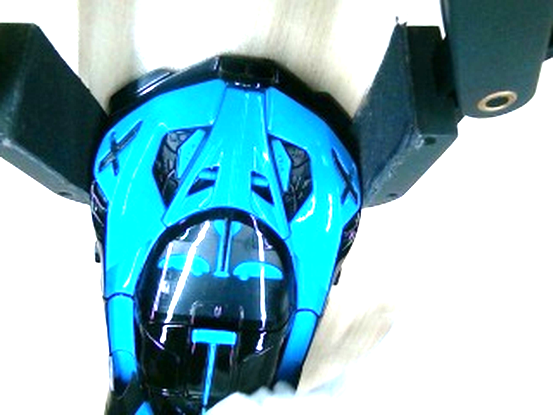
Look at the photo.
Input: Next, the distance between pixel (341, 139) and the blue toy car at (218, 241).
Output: 3.6 cm
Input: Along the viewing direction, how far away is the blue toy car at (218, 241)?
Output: 8.7 cm
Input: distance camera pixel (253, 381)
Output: 9.8 cm
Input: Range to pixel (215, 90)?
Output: 7.8 cm
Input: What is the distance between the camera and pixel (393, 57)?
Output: 6.8 cm
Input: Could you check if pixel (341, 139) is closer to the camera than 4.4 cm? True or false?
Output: False
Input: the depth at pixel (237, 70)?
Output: 7.9 cm
